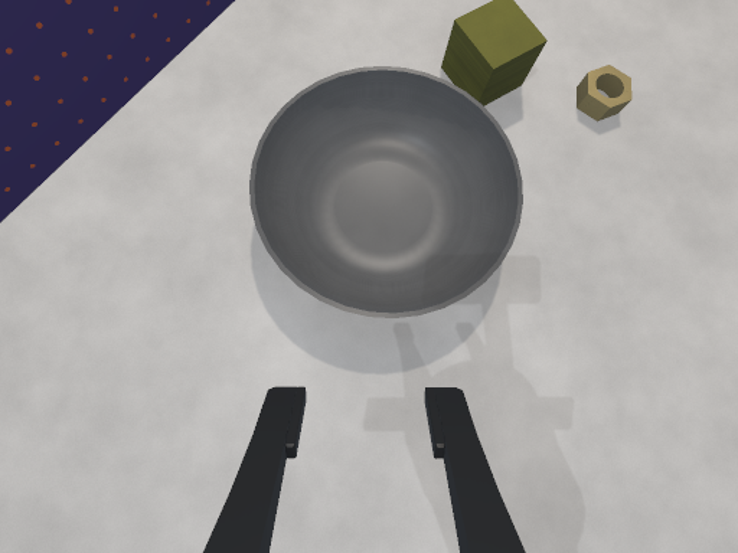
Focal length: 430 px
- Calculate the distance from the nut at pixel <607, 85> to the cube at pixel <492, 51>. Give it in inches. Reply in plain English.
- The real-world distance between the nut at pixel <607, 85> and the cube at pixel <492, 51> is approximately 4.3 inches.
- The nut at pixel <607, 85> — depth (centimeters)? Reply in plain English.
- The distance from the camera to the nut at pixel <607, 85> is 32.7 centimeters.
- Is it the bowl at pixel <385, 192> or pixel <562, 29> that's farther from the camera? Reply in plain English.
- Given the bowl at pixel <385, 192> and pixel <562, 29>, the farther one from the lens is pixel <562, 29>.
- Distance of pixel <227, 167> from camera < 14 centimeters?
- no
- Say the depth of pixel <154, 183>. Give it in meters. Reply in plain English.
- Relative to the camera, pixel <154, 183> sits at a depth of 0.299 meters.
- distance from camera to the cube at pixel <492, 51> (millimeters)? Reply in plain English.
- The estimated depth of the cube at pixel <492, 51> from the camera is 284 millimeters.
